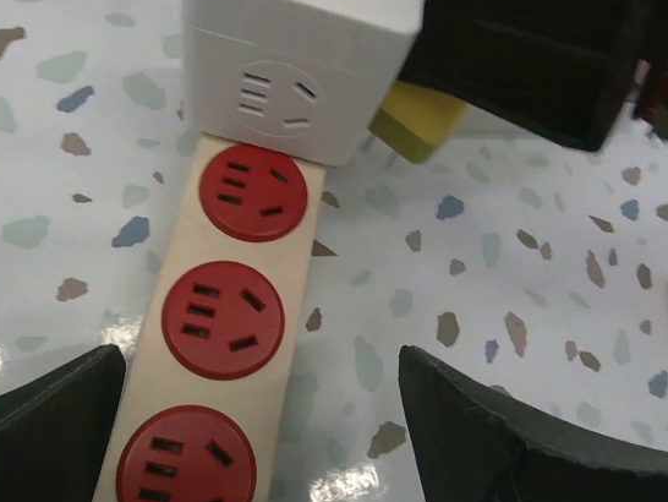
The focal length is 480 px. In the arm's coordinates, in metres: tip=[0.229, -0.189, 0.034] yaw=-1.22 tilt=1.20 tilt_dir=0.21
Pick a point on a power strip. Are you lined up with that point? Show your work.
Power strip: at (231, 322)
Spot straight below the gripper: (259, 356)
Gap right in the picture ~ -0.012 m
Gap up in the picture ~ 0.007 m
Picture right, in the arm's axes = (cos(yaw), sin(yaw)) = (cos(-1.22), sin(-1.22)) = (0.344, -0.939)
Picture up, in the arm's axes = (-sin(yaw), cos(yaw)) = (0.939, 0.344)
Move = gap right * picture right + gap up * picture up = -0.012 * (0.344, -0.939) + 0.007 * (0.939, 0.344) = (0.002, 0.014) m
New position = tip + move = (0.229, -0.189) + (0.002, 0.014) = (0.231, -0.175) m
Length of the move = sqrt(0.002**2 + 0.014**2) = 0.014 m
Lined up (within 0.02 m)? 0.014 < 0.02, so yes
